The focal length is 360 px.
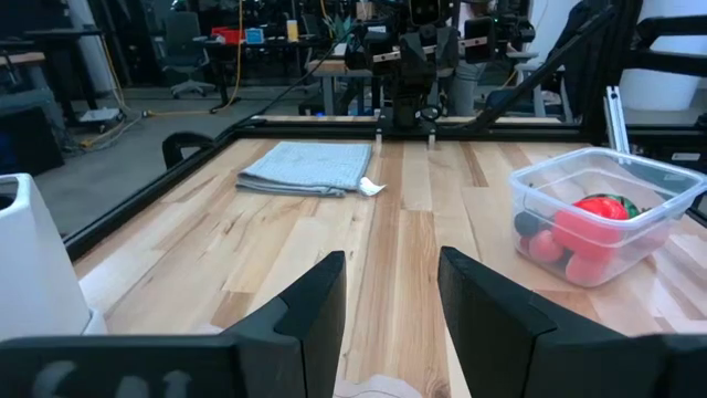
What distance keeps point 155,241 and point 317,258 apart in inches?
8.07

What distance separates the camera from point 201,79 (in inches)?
175.62

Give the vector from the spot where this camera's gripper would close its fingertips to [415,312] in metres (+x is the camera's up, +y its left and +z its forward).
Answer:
(-0.079, -0.042, 0.210)

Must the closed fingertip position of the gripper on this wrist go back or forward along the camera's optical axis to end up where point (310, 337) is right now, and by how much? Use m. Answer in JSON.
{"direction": "back", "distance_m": 0.047}

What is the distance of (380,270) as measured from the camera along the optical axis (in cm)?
37.3

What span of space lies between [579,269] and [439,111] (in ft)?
1.599

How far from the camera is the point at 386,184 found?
0.558 meters

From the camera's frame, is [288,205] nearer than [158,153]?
Yes

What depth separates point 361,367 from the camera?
0.889 feet

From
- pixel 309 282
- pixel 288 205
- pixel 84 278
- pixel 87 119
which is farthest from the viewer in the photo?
pixel 87 119

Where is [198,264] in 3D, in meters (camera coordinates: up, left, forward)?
(-0.068, 0.173, 0.388)

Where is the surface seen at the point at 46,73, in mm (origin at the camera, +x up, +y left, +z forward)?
(1151, 2769, 3156)

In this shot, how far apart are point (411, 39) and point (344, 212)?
0.276 meters

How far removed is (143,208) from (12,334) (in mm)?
312

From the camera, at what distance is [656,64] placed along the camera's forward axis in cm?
61.3

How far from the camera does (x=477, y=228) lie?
43.9cm

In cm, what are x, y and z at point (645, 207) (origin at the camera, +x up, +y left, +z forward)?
(-0.5, -32.4, 39.7)

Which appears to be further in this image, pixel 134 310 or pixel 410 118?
pixel 410 118

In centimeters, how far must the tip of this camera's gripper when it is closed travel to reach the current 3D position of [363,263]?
27.7

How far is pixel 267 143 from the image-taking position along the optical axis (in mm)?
750

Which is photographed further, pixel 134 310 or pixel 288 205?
pixel 288 205

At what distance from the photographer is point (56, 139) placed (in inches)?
114.57

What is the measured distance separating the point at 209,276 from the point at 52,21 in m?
4.307

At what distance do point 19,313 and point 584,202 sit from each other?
0.439 metres

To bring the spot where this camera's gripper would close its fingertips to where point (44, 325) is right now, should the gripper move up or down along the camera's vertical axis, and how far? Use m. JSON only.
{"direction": "down", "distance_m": 0.062}

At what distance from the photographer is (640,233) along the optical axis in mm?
304

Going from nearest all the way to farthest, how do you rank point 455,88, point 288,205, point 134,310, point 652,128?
point 134,310, point 288,205, point 652,128, point 455,88
